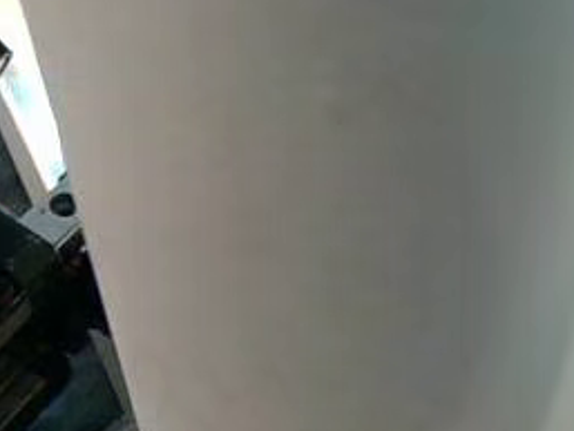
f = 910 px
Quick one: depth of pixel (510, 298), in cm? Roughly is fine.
approximately 5 cm
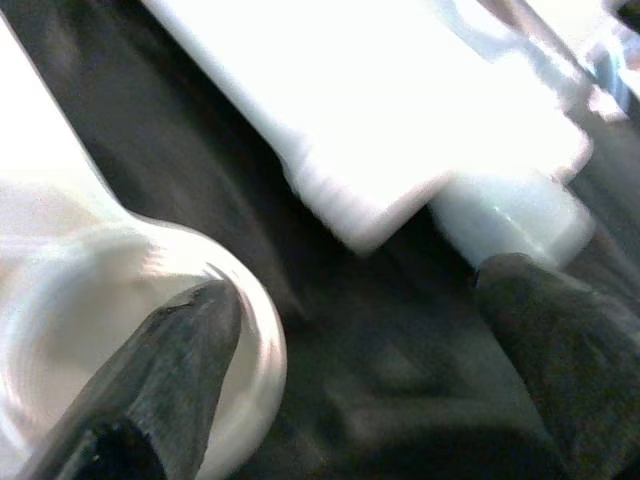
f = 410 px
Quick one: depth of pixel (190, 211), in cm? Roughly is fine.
approximately 13 cm
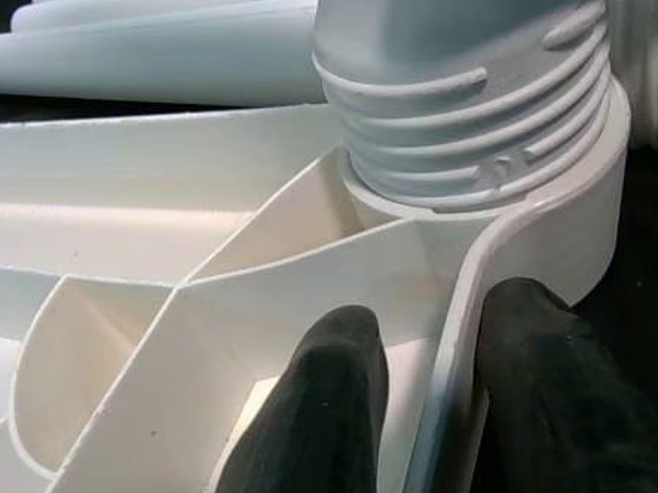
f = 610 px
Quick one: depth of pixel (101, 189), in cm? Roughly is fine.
approximately 23 cm
